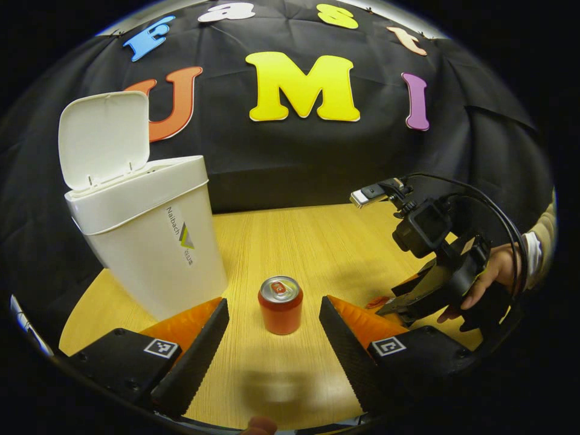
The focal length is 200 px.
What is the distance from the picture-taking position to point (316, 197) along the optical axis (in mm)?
655

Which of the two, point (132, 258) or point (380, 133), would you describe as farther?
point (380, 133)

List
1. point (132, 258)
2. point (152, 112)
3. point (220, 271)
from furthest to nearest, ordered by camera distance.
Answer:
point (152, 112)
point (220, 271)
point (132, 258)

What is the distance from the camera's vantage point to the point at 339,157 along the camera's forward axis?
56.4 centimetres

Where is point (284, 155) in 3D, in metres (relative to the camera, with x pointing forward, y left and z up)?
(0.538, 0.015, 0.205)

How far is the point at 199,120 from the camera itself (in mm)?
448

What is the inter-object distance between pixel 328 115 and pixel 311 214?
36.2 cm

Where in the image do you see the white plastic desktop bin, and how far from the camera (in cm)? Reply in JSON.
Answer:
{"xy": [148, 248], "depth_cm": 17.1}

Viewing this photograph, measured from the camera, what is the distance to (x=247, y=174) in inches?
21.92

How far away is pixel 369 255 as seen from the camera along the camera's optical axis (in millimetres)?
430

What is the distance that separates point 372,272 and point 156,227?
0.401 metres

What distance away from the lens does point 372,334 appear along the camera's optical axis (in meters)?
0.082

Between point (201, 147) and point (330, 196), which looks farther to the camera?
point (330, 196)

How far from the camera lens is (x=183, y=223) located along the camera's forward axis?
0.220 m

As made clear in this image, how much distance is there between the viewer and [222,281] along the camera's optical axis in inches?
12.94

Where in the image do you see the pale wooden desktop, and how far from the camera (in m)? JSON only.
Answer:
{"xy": [309, 242], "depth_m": 0.492}

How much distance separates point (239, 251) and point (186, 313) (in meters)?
0.369

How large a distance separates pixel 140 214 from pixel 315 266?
1.143ft

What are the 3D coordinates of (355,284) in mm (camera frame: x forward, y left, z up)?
(347, -132, -150)
